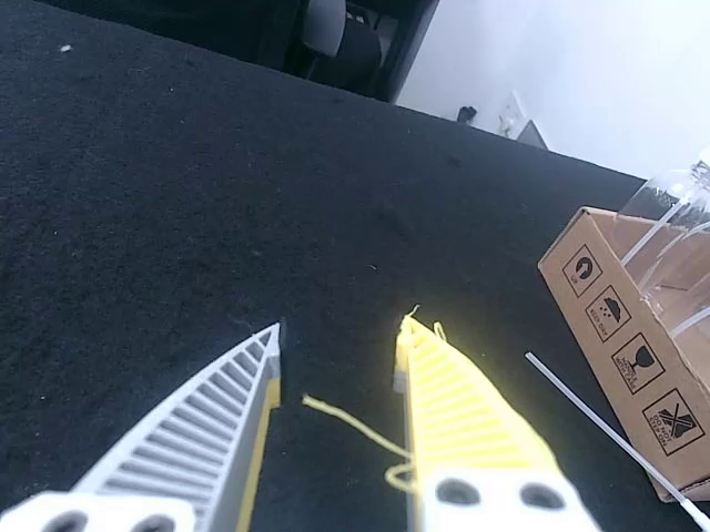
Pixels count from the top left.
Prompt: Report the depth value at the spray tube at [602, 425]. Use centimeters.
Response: 25.7

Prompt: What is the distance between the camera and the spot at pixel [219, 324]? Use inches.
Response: 9.2

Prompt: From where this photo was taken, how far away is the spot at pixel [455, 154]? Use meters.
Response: 0.421

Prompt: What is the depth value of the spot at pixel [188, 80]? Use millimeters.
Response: 380

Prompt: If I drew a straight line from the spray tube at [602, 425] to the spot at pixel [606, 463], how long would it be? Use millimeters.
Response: 21

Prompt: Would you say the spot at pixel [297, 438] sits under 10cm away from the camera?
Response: No

